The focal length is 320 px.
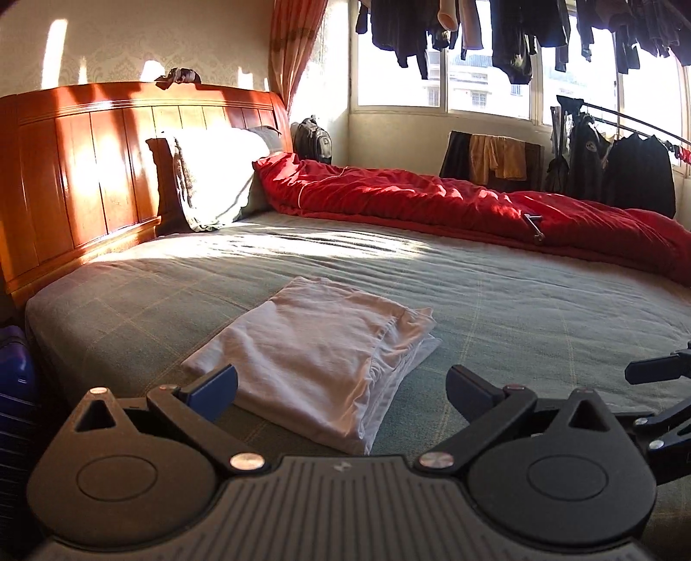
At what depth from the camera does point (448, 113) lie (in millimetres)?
2198

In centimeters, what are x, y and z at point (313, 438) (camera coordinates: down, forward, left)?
(13.7, 27.7, 2.6)

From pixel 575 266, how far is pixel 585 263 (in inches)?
2.61

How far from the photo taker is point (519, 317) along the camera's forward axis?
477 mm

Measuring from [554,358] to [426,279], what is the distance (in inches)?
11.93

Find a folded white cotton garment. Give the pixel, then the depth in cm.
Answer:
[320,350], 36.9 cm

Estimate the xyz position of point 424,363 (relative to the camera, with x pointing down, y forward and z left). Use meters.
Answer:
(0.088, 0.378, -0.101)

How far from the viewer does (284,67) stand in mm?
1402

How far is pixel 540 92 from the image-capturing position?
1.823 meters

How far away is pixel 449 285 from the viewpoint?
59.6cm

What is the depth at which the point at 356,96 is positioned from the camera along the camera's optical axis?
8.033ft

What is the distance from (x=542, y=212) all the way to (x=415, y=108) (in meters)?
1.853

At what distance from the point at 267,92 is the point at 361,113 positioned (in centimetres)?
132.9

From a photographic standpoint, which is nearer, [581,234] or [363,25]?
[581,234]

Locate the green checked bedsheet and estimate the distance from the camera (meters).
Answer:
[517,303], 0.527 meters

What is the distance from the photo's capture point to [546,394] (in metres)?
0.309

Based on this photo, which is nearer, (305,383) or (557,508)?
(557,508)

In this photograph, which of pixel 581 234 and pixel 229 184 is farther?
pixel 229 184

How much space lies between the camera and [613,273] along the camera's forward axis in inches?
25.99
